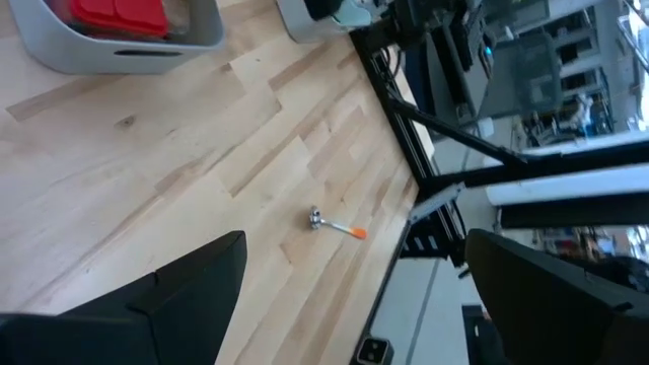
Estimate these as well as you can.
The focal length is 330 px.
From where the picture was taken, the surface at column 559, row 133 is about 452cm away.
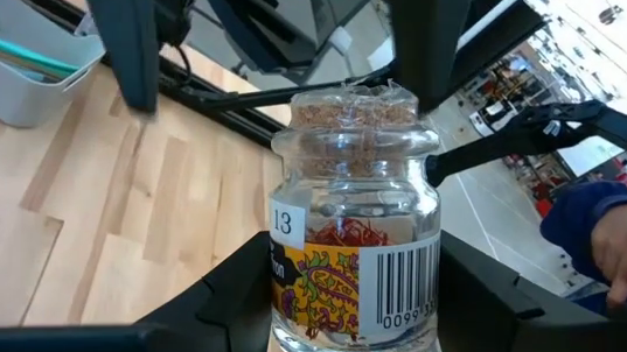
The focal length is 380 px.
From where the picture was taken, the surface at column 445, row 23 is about 9cm away.
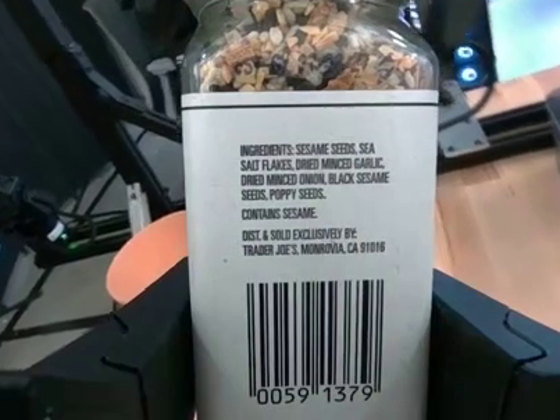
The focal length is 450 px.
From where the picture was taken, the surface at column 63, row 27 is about 51cm away.
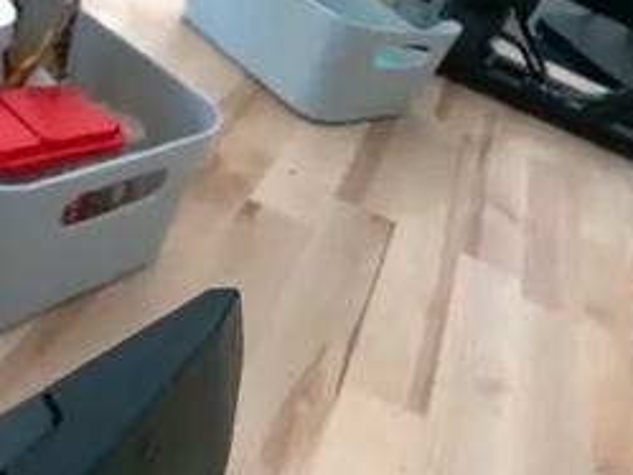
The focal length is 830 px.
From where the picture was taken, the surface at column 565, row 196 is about 64cm away.
